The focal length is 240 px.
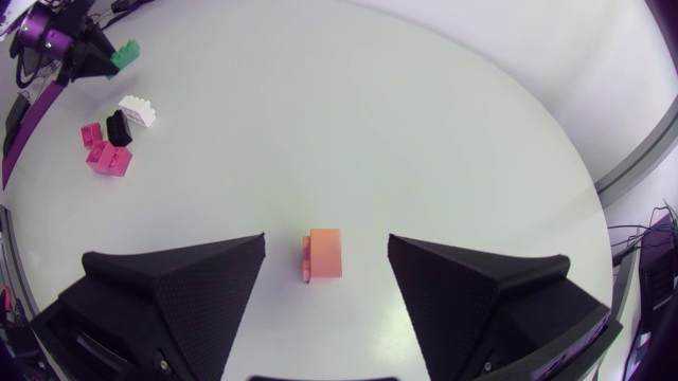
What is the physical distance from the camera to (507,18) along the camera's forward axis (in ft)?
1.119

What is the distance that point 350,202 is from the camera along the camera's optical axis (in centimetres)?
22.8

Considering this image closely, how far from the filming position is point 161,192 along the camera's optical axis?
0.210m

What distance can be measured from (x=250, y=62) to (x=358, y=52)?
0.176 metres

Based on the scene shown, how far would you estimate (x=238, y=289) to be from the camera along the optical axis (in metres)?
0.090

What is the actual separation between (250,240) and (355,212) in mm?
134

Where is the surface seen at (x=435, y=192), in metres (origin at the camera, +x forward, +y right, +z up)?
(0.244, 0.114, -0.015)

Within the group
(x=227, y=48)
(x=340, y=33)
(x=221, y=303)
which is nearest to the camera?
(x=221, y=303)

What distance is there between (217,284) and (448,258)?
79mm

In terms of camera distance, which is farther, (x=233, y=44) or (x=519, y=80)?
(x=519, y=80)

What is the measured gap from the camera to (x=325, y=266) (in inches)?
5.40

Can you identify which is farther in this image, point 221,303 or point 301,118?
point 301,118

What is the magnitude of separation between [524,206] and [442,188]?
0.144m

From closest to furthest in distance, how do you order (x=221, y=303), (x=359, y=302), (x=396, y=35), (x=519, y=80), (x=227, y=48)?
1. (x=221, y=303)
2. (x=359, y=302)
3. (x=227, y=48)
4. (x=396, y=35)
5. (x=519, y=80)

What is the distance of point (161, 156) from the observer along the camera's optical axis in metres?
0.231

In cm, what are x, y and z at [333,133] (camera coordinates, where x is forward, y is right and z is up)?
(26.7, 0.3, 5.0)

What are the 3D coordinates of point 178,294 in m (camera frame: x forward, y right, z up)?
(0.052, -0.042, -0.032)

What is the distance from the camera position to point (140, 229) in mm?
187

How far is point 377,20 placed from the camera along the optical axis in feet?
1.471

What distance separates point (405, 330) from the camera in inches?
6.79

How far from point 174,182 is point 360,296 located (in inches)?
8.50

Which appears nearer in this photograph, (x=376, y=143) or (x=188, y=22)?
(x=376, y=143)

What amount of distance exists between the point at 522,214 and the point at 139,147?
1.647 ft
